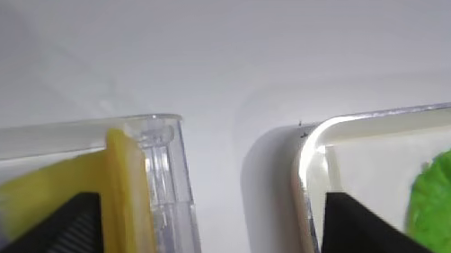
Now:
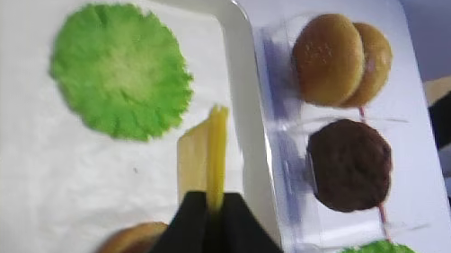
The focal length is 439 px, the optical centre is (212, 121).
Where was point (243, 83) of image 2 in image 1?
out of view
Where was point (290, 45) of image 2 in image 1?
out of view
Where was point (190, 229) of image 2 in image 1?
on the gripper
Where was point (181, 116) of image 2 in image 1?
out of view
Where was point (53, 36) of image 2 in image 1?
[402, 221]
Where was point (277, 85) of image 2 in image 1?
out of view
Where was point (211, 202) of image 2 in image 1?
on the gripper
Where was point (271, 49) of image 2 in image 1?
out of view
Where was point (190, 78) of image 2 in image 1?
out of view
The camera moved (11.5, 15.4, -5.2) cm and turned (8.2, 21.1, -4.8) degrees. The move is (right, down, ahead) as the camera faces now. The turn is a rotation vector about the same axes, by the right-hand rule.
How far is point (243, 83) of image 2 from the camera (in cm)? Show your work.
Match in image 1: out of view, so can't triangulate
Estimated depth: about 40.5 cm
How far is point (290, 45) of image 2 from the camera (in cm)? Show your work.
Match in image 1: out of view, so can't triangulate
Estimated depth: about 48.7 cm
